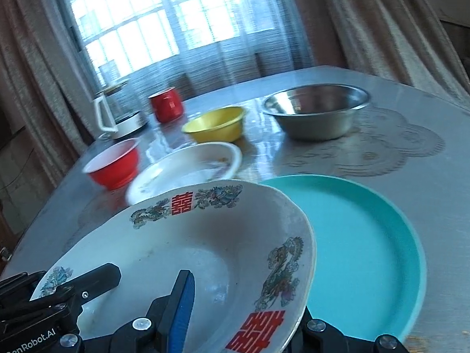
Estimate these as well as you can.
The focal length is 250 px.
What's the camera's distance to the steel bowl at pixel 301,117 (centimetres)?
29.0 centimetres
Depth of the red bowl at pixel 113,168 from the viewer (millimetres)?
364 millimetres
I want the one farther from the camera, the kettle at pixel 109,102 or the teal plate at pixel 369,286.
The kettle
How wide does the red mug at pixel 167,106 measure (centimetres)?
8.1 centimetres
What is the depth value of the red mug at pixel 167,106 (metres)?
0.617 metres
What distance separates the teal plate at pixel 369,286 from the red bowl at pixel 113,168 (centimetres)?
37.5 centimetres
